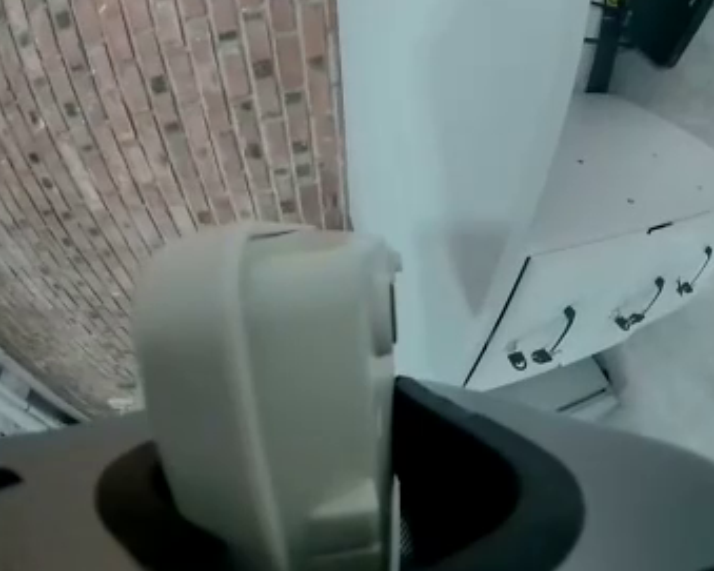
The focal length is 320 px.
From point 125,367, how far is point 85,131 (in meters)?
1.111

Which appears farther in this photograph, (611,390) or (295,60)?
(611,390)

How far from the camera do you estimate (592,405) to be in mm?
830

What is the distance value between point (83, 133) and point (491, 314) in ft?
2.952

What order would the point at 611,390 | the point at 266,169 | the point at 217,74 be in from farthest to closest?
1. the point at 611,390
2. the point at 266,169
3. the point at 217,74

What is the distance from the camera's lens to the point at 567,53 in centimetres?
14.0

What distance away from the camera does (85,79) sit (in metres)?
0.459

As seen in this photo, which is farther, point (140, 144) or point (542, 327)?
point (140, 144)

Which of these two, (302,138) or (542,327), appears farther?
(302,138)

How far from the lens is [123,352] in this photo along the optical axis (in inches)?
46.26

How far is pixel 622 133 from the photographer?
45.5 cm

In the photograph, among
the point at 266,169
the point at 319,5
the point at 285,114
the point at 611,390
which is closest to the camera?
the point at 319,5

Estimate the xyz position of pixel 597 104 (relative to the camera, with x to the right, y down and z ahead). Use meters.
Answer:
(0.570, -0.396, 0.568)

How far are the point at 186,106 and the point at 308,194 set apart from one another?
14.61 inches

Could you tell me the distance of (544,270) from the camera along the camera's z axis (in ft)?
0.973

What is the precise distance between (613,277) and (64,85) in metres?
1.061

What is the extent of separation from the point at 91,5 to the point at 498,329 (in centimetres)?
91.1

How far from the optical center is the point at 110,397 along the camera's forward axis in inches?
57.01

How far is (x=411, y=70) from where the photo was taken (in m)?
0.254

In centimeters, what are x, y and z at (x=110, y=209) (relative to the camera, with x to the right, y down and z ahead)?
(-66.8, -18.4, 70.7)

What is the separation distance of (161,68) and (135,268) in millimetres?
619

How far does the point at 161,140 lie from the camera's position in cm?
61.0

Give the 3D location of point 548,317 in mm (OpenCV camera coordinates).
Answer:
(231, 44, 360)
